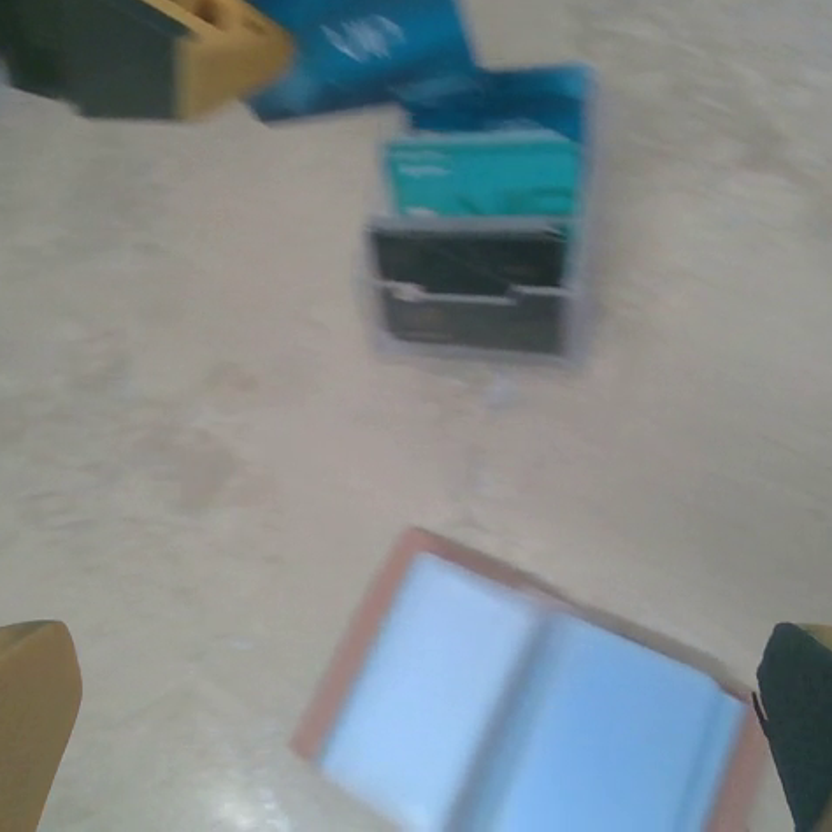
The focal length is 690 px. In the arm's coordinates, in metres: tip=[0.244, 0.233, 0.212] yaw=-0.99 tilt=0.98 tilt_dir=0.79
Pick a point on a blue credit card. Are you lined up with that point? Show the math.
Blue credit card: at (374, 46)
Spot straight below the gripper: (571, 726)
Offset right in the picture ≈ -0.027 m
Offset up in the picture ≈ 0.187 m
Picture right, in the arm's axes = (cos(yaw), sin(yaw)) = (cos(-0.99), sin(-0.99)) = (0.549, -0.836)
Picture up, in the arm's axes = (-sin(yaw), cos(yaw)) = (0.836, 0.549)
Move = offset right * picture right + offset up * picture up = -0.027 * (0.549, -0.836) + 0.187 * (0.836, 0.549) = (0.142, 0.125) m
New position = tip + move = (0.244, 0.233) + (0.142, 0.125) = (0.386, 0.358) m
Distance to move = sqrt(0.142^2 + 0.125^2) = 0.189 m
Lined up (within 0.02 m)? 0.189 >= 0.02, so no
